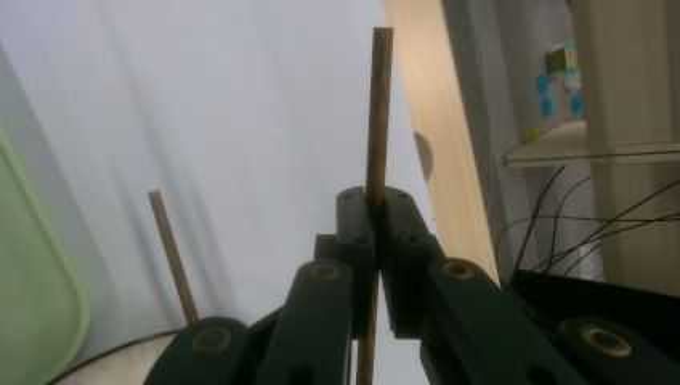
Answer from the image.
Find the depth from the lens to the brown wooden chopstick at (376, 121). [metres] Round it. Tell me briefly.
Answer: Close to 0.09 metres.
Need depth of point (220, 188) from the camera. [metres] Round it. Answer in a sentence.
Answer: The depth is 0.20 metres.
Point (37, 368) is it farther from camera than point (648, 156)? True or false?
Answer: false
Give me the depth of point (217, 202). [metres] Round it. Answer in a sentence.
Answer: It's about 0.20 metres away.
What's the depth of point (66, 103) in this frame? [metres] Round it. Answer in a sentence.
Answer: Its depth is about 0.16 metres.
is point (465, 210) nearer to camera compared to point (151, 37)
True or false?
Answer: false
